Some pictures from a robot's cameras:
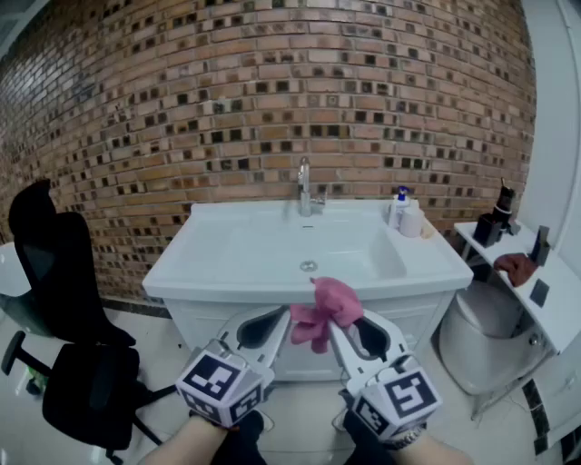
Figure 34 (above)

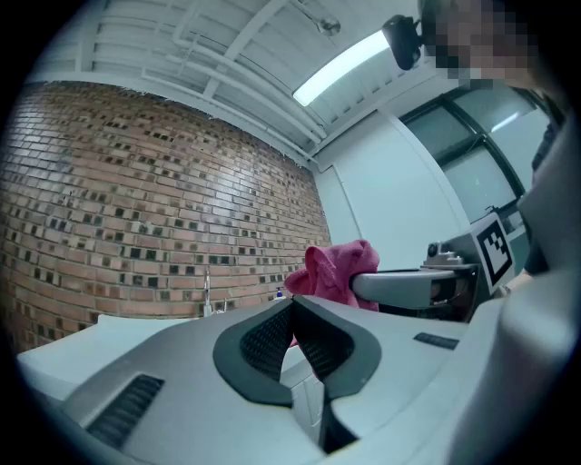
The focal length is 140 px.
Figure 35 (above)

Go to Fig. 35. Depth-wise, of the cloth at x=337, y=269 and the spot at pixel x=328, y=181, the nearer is the cloth at x=337, y=269.
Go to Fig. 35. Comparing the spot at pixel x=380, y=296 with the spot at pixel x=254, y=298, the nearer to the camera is the spot at pixel x=380, y=296.
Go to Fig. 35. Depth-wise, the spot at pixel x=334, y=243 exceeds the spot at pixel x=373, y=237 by 0.32 meters.
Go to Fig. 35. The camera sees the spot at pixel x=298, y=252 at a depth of 1.19 meters.
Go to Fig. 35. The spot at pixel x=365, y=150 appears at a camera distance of 1.47 meters.
